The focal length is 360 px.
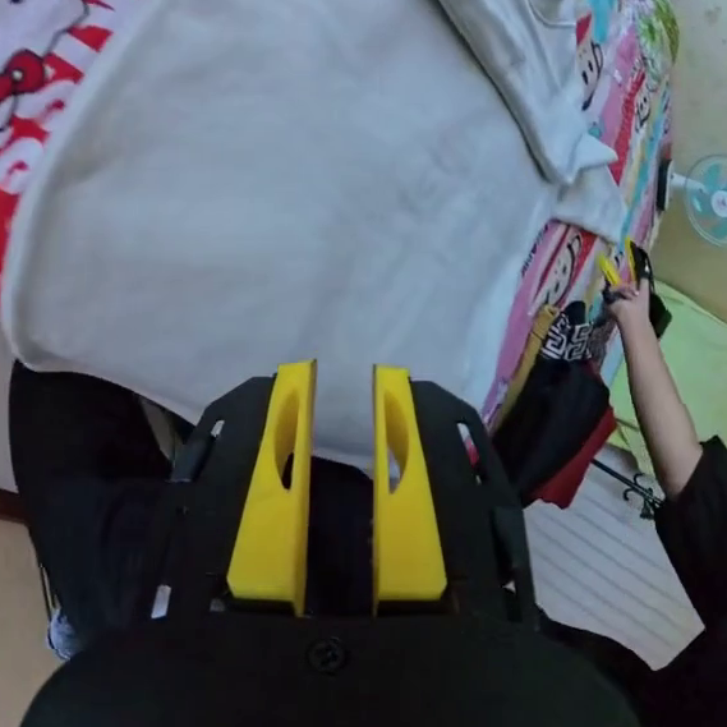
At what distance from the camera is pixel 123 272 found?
16.4 cm

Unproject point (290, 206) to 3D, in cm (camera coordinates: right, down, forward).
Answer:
(-4.5, -9.8, 21.1)

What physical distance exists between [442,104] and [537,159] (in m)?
0.22

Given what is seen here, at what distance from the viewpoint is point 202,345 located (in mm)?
215

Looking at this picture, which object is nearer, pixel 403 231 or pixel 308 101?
pixel 308 101

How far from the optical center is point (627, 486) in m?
1.95

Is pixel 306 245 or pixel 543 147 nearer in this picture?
pixel 306 245

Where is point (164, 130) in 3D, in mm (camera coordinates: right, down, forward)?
(-98, -118, 142)

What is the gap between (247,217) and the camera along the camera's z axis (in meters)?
0.20

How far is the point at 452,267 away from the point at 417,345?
90 mm

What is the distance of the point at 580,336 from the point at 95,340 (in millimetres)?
670

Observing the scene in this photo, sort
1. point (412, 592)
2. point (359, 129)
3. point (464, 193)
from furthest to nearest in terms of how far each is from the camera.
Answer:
1. point (464, 193)
2. point (359, 129)
3. point (412, 592)

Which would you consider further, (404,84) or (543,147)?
(543,147)

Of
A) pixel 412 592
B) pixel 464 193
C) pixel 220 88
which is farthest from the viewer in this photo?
pixel 464 193

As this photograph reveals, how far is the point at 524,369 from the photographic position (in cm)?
58.2

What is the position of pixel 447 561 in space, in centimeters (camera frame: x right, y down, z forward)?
(1.8, 4.0, 6.6)

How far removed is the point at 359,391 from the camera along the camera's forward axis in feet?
1.09

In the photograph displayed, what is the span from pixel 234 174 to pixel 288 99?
0.06 metres

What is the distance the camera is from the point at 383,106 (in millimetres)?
223

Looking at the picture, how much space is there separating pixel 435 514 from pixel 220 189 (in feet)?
0.62

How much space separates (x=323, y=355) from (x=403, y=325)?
0.304ft

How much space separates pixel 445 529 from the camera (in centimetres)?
7.2

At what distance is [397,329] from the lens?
0.34 meters
